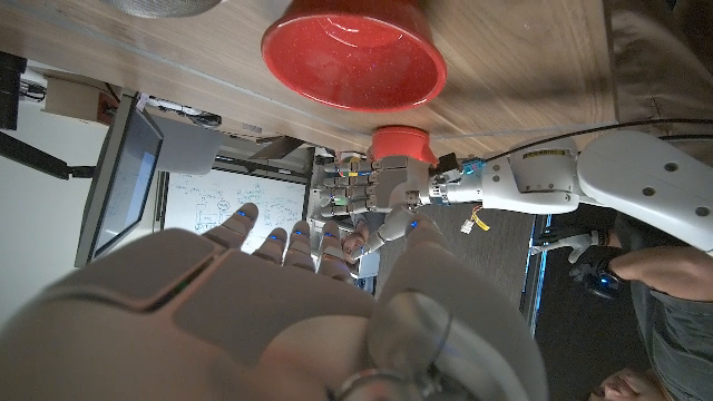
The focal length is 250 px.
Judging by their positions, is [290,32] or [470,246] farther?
[470,246]

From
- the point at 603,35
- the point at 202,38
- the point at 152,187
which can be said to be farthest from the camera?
the point at 152,187

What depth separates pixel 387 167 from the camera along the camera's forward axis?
415 mm

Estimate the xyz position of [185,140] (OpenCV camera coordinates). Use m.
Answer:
(-1.006, -0.367, 1.495)

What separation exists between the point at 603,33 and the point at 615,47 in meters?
0.027

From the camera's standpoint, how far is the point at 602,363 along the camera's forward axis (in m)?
1.366

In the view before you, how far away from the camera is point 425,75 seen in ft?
0.761

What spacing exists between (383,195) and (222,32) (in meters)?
0.294

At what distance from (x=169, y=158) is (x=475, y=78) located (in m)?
1.745

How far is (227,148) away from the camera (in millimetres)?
2089

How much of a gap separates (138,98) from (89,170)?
36.6 centimetres

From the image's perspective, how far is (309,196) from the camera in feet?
8.661

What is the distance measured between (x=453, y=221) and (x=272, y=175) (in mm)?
1665

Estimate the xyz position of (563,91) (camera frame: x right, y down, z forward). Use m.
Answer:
(0.265, -0.133, 0.309)

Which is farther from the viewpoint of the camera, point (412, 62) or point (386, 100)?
point (386, 100)

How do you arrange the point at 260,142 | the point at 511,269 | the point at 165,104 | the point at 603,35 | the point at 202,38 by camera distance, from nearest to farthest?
1. the point at 603,35
2. the point at 202,38
3. the point at 165,104
4. the point at 260,142
5. the point at 511,269

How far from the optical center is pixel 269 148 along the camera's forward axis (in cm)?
105.0

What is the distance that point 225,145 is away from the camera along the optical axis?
2077 mm

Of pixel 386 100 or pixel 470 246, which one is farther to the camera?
pixel 470 246

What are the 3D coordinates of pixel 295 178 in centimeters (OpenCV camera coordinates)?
(-57.2, -26.3, 252.8)

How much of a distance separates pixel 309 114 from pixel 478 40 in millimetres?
373

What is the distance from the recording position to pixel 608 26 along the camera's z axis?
0.202m

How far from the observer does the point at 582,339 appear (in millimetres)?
1423
